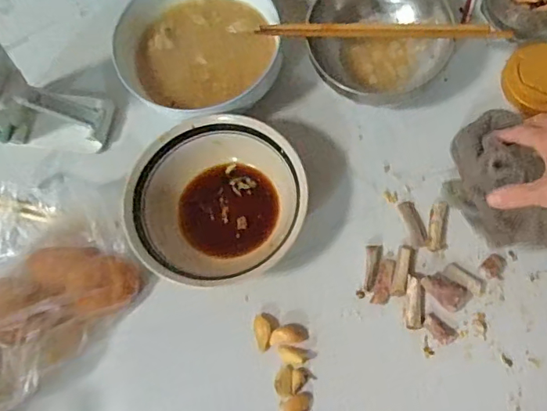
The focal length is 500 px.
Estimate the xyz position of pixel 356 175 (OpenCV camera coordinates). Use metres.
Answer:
(0.093, -0.032, 0.538)

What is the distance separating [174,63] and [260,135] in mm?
141

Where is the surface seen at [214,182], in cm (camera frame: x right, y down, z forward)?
(-5.7, -2.4, 54.8)

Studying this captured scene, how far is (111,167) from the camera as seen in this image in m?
0.59

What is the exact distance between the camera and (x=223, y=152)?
543 mm

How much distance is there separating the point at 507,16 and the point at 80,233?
0.52 metres

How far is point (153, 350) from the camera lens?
52.3 cm

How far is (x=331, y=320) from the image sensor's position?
0.49 metres

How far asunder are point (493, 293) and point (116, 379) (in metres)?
0.37

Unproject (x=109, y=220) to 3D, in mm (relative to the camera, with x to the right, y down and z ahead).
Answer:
(-158, 15, 553)

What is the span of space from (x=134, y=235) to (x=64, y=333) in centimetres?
10.9

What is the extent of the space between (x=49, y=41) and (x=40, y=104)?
0.14m

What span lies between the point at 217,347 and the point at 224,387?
3.8 cm

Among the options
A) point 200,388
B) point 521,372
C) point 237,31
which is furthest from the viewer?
point 237,31

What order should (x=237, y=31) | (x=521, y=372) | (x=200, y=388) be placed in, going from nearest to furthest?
(x=521, y=372) → (x=200, y=388) → (x=237, y=31)

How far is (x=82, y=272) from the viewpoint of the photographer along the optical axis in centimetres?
53.4

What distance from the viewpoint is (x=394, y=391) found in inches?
18.32

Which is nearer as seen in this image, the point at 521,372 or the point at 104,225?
the point at 521,372

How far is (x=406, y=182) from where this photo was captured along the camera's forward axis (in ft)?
1.71

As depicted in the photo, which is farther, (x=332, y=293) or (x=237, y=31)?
(x=237, y=31)

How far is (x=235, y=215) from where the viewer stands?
53.8 centimetres

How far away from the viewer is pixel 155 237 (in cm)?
51.8
